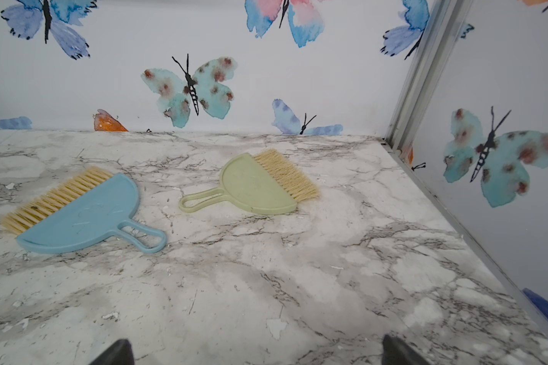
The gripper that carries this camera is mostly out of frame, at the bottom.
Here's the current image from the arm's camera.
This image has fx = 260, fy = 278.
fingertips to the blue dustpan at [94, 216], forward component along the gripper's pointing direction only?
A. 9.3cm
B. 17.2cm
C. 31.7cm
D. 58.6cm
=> B
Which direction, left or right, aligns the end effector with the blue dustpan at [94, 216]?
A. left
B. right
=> A
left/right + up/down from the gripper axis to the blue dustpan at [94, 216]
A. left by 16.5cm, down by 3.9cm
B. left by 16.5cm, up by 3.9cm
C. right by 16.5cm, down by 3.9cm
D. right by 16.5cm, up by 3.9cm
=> A
